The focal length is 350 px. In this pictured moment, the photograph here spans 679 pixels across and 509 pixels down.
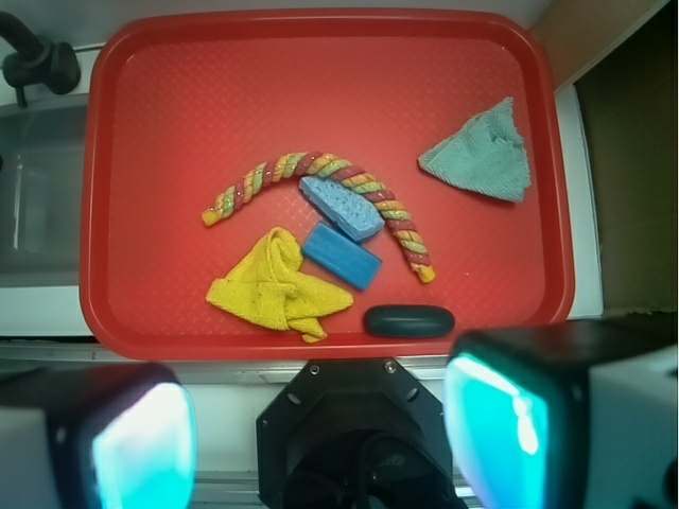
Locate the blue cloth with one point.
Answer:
(483, 157)

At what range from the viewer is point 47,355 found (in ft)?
1.00

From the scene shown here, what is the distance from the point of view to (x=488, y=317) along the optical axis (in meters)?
0.30

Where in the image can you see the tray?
(318, 64)

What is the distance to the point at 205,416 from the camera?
0.30 metres
